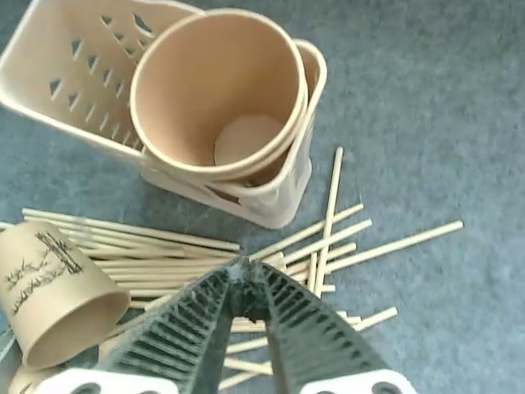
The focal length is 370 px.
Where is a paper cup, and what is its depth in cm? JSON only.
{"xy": [61, 304], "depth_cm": 23.1}
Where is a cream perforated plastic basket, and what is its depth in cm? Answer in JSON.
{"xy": [71, 55], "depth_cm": 20.9}
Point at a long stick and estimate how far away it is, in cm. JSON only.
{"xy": [308, 231], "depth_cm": 29.5}
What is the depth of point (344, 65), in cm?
32.9
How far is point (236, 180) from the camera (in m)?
0.164
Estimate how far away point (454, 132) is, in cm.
31.0
